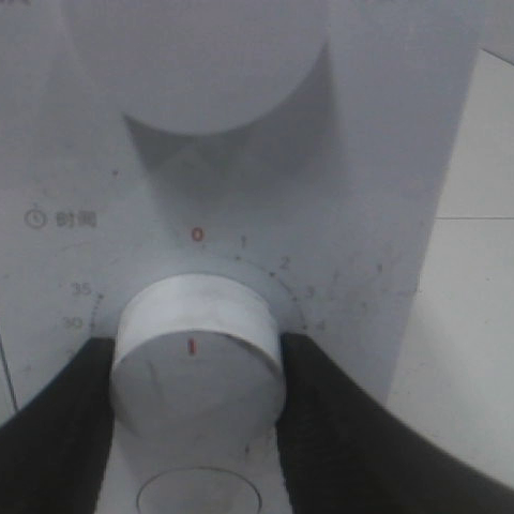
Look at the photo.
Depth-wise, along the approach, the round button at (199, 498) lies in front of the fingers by 15mm.
